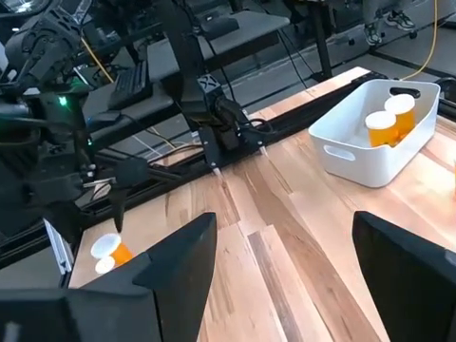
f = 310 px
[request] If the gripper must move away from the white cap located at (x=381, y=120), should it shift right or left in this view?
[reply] Left
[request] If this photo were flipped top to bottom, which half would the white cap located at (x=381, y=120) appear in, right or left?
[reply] Right
